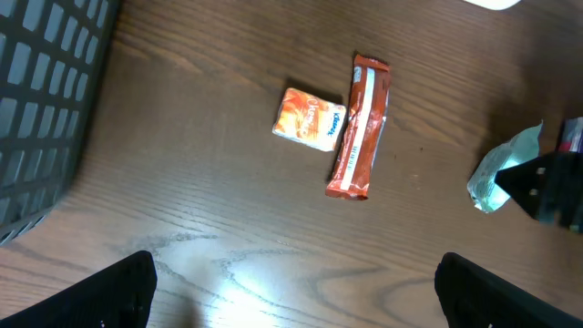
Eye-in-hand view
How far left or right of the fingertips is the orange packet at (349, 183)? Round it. It's 0.07 meters right.
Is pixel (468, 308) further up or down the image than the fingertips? Pixel (468, 308) is further down in the image.
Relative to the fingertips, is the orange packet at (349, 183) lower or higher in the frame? In the frame, the orange packet at (349, 183) appears higher than the fingertips.
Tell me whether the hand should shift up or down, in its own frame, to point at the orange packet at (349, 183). It's down in the gripper's frame.
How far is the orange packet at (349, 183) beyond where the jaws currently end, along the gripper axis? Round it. 0.23 meters or so.
